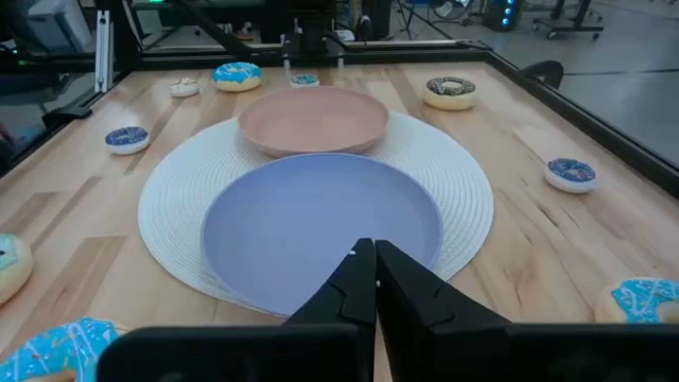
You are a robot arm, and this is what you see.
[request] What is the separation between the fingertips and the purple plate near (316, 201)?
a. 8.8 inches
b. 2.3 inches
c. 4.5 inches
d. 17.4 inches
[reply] a. 8.8 inches
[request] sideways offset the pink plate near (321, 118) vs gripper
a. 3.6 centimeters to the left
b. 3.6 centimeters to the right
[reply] a. 3.6 centimeters to the left
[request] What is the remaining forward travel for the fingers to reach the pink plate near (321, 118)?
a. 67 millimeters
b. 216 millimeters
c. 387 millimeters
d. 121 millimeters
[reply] c. 387 millimeters
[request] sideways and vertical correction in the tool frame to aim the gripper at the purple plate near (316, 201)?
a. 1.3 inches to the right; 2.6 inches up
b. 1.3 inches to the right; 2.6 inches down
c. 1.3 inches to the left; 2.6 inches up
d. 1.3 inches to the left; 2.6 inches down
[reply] d. 1.3 inches to the left; 2.6 inches down
